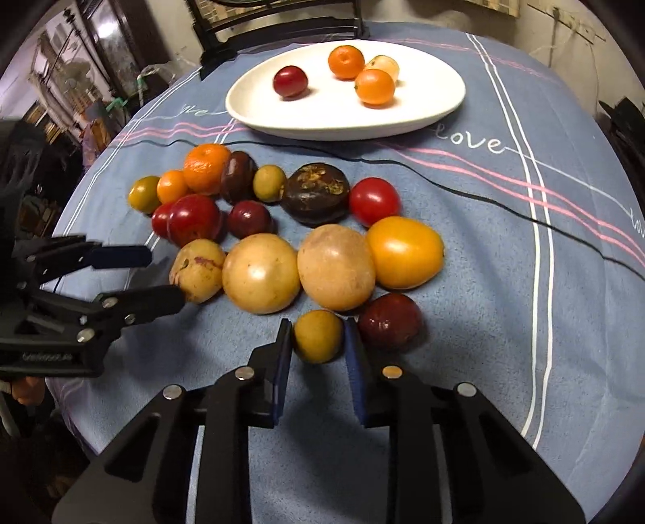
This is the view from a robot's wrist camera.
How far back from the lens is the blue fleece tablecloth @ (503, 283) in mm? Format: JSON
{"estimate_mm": 116}

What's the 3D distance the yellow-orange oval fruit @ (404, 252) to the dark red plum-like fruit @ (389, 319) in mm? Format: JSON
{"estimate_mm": 31}

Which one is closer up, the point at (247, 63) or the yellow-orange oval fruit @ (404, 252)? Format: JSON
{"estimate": "yellow-orange oval fruit @ (404, 252)"}

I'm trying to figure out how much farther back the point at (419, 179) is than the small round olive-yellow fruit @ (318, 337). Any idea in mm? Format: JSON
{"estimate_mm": 45}

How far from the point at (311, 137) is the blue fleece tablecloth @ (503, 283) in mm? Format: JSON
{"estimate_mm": 164}

